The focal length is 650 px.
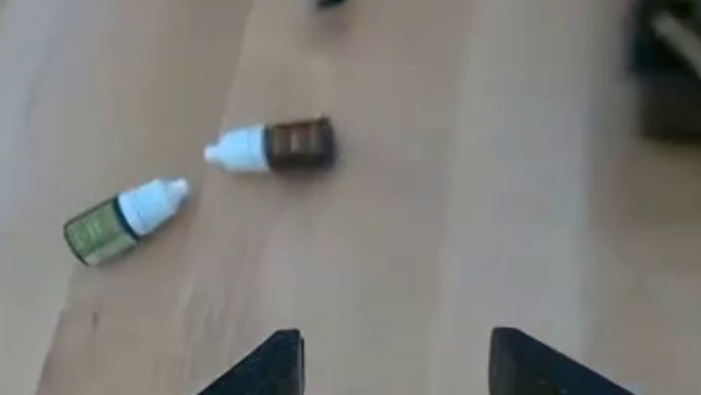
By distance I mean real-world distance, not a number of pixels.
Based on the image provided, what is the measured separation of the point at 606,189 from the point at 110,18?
22.8 centimetres

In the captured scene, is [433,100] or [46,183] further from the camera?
[46,183]

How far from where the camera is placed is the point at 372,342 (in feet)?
0.69

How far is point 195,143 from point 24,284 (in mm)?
87

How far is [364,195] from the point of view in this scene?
0.769ft

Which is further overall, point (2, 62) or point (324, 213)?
point (2, 62)

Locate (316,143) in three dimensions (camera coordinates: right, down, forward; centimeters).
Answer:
(-1.2, -1.9, 22.8)

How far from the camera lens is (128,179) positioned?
25.9cm

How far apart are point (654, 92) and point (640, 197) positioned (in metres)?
0.04

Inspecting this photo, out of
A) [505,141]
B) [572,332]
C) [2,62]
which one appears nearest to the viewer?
[572,332]

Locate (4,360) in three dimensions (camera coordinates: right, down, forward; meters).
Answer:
(-0.131, 0.062, 0.235)

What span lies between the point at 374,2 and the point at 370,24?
0.037 ft

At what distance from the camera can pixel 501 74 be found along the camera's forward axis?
0.24 metres

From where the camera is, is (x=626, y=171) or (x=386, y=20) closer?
(x=626, y=171)

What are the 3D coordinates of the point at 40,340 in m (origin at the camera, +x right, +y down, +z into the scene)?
(-0.117, 0.054, 0.236)

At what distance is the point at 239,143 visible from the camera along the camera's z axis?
23.7 cm

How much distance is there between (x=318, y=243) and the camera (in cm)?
23.0

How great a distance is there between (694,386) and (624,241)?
0.05 metres

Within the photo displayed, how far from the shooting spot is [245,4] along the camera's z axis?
0.938 ft

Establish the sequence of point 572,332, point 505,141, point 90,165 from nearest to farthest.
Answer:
1. point 572,332
2. point 505,141
3. point 90,165

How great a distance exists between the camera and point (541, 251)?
213 mm

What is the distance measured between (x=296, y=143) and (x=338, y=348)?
73mm

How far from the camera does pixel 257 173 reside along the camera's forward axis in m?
0.25
